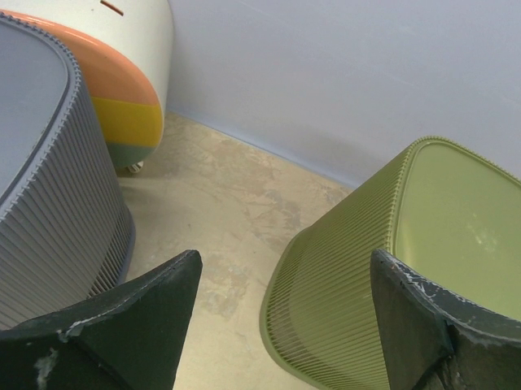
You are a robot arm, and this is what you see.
1. Tell me whether the jaws would still fall short of the grey ribbed bin at (44, 225) once pushed 8 cm along their axis. Yes or no?
No
2. Please report the left/right offset of the grey ribbed bin at (44, 225) from the gripper. Give it in centimetres.
Left: 16.5 cm
